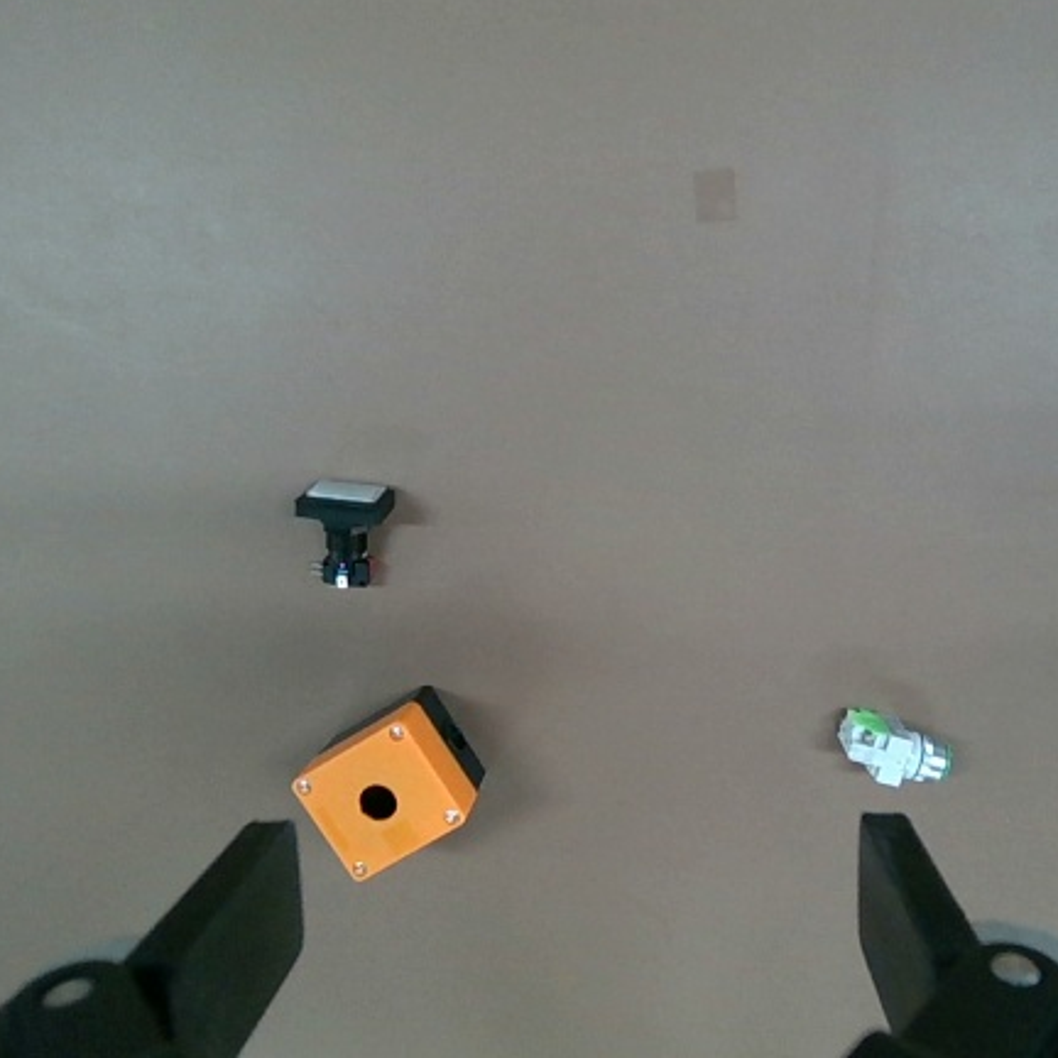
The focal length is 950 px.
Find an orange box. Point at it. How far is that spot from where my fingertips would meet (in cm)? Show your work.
Where the fingertips would meet: at (585, 839), depth ≈ 16.4 cm
Orange box: at (400, 777), depth ≈ 53.7 cm
Ahead = object depth - fingertip depth = 53.7 - 16.4 = 37.3 cm
Right of the fingertips ≈ -12.8 cm
Down from the fingertips ≈ 10.6 cm
Distance = √(ahead² + right² + down²) = √(37.3² + (-12.8)² + 10.6²) = 40.8 cm
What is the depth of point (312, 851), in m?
0.612
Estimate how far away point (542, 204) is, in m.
0.551
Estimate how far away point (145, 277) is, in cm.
56.4
